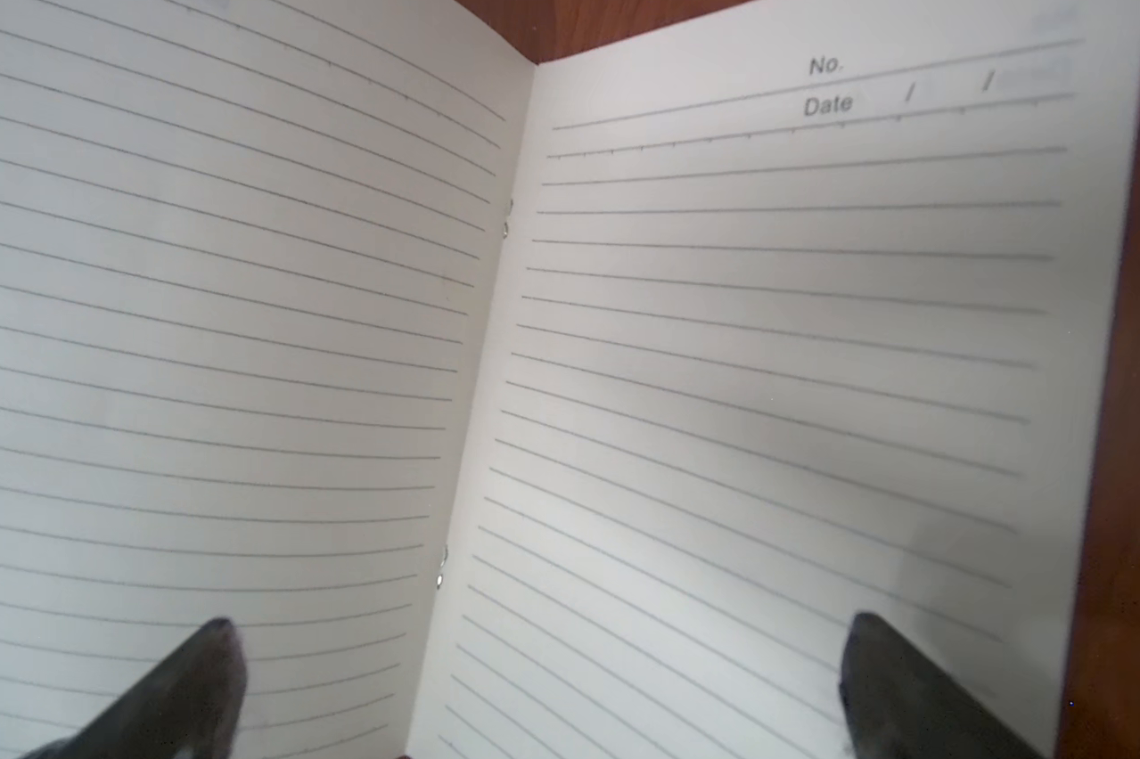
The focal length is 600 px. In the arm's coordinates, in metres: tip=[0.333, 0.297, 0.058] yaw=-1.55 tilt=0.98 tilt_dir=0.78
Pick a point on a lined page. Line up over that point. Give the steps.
Lined page: pixel (785, 412)
Where the gripper would land: (711, 598)
Offset right in the picture ≈ 0.019 m
Offset up in the picture ≈ 0.037 m
Picture right, in the arm's axes = (cos(yaw), sin(yaw)) = (cos(-1.55), sin(-1.55)) = (0.021, -1.000)
Picture up, in the arm's axes = (-sin(yaw), cos(yaw)) = (1.000, 0.021)
Move = offset right * picture right + offset up * picture up = 0.019 * (0.021, -1.000) + 0.037 * (1.000, 0.021) = (0.037, -0.018) m
New position = tip + move = (0.333, 0.297) + (0.037, -0.018) = (0.370, 0.279) m
Length of the move = sqrt(0.037^2 + (-0.018)^2) = 0.041 m
Lined up before the move (within 0.02 m)? 0.041 >= 0.02, so no
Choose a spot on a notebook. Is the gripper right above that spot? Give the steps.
Notebook: pixel (471, 363)
Where the gripper would land: (711, 598)
Offset right in the picture ≈ -0.080 m
Offset up in the picture ≈ 0.052 m
Picture right, in the arm's axes = (cos(yaw), sin(yaw)) = (cos(-1.55), sin(-1.55)) = (0.021, -1.000)
Picture up, in the arm's axes = (-sin(yaw), cos(yaw)) = (1.000, 0.021)
Move = offset right * picture right + offset up * picture up = -0.080 * (0.021, -1.000) + 0.052 * (1.000, 0.021) = (0.050, 0.081) m
New position = tip + move = (0.333, 0.297) + (0.050, 0.081) = (0.383, 0.378) m
Length of the move = sqrt(0.050^2 + 0.081^2) = 0.095 m
Lined up (within 0.02 m)? 0.095 >= 0.02, so no
